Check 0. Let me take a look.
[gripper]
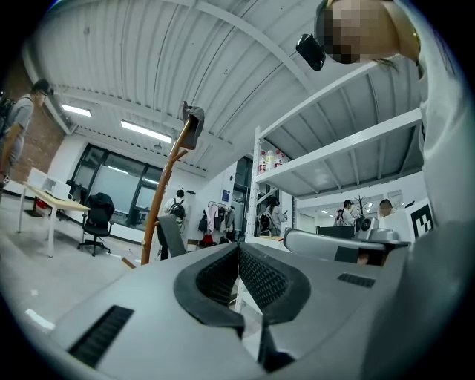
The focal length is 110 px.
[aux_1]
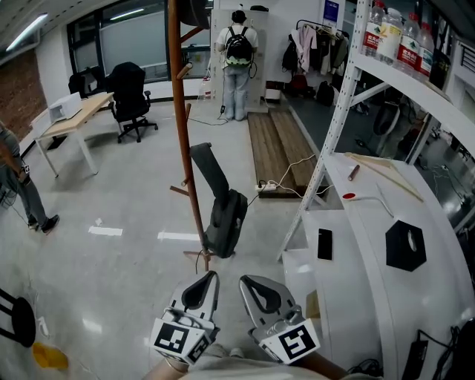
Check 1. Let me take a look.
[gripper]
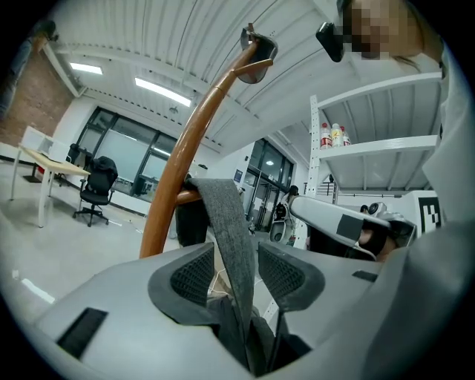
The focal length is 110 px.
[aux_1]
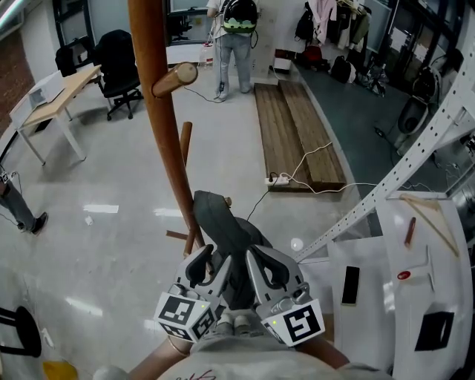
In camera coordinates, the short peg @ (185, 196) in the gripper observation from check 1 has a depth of 0.13 m.
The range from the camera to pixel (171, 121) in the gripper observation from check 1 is 2.73 m.
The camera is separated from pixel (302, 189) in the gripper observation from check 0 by 0.90 m.
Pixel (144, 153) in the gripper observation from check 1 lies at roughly 2.73 m from the camera.
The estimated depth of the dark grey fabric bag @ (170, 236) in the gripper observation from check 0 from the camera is 0.35 m.
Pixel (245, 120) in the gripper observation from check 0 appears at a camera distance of 1.90 m.
